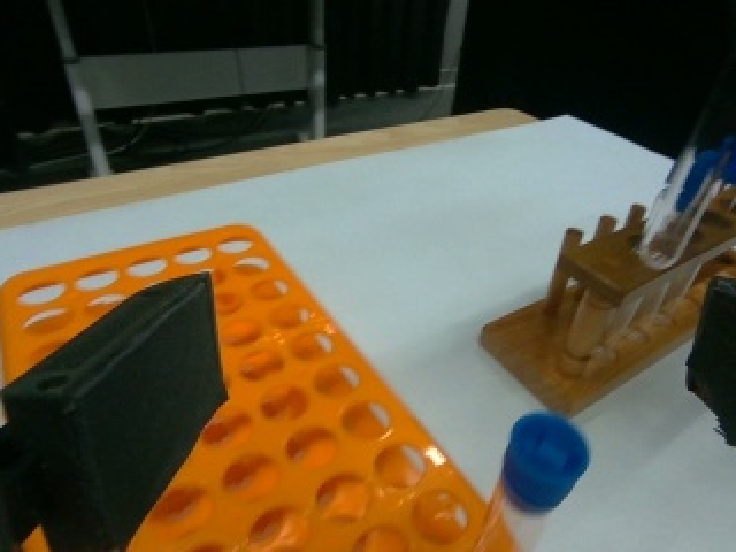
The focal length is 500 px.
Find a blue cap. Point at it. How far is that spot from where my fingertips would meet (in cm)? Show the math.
Where the fingertips would meet: at (449, 309), depth ≈ 11.4 cm
Blue cap: at (548, 454), depth ≈ 10.2 cm
Forward = object depth − fingertip depth = 10.2 − 11.4 = -1.2 cm
Right of the fingertips ≈ 1.9 cm
Down from the fingertips ≈ 2.9 cm
Total distance = √(forward² + right² + down²) = √((-1.2)² + 1.9² + 2.9²) = 3.7 cm
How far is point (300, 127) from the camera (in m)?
2.165
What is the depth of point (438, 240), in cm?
38.4
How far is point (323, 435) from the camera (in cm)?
18.2
